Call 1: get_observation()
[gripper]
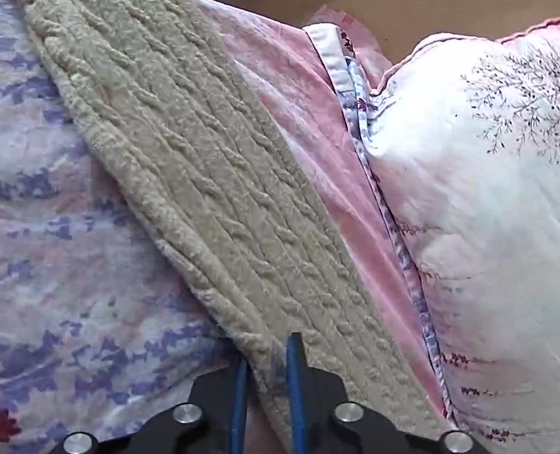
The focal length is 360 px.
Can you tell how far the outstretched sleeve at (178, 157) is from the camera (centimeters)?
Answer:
11.9 centimeters
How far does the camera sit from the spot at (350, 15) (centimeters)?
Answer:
37.4 centimeters
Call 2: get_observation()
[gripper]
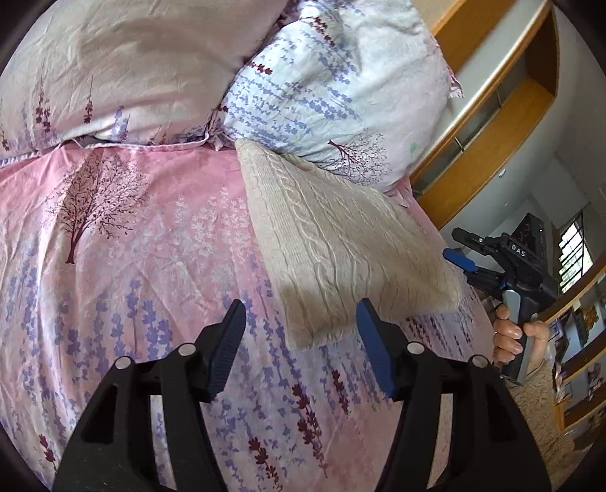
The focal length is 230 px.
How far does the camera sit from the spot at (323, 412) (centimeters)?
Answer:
14.1 centimeters
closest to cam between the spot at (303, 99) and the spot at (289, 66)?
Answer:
the spot at (289, 66)
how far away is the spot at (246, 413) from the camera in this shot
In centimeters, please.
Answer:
11.8 centimeters
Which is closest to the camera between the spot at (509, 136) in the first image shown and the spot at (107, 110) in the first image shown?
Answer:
the spot at (107, 110) in the first image shown
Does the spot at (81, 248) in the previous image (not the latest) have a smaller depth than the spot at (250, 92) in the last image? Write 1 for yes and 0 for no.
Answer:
1
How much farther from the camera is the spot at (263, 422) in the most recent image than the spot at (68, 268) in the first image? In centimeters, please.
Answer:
3.3 centimeters
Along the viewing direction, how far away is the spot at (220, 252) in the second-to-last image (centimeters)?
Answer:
12.5 centimeters
